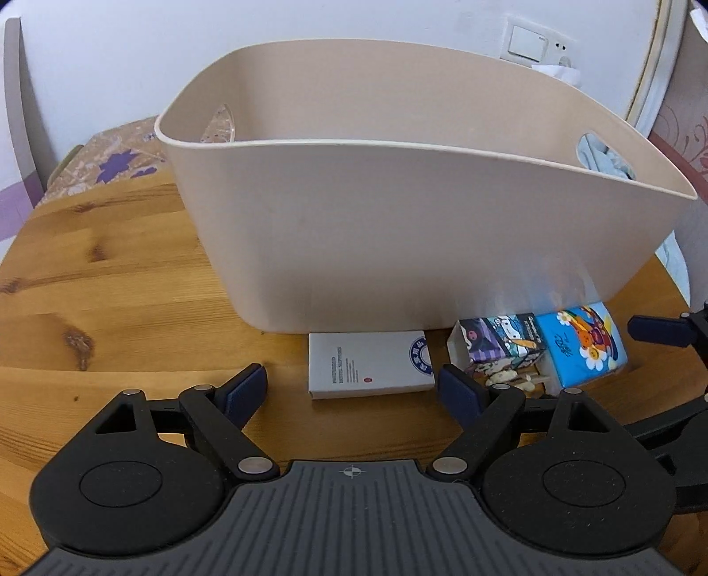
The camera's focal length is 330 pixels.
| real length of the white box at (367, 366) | 6.0 centimetres |
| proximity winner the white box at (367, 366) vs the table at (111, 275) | the white box |
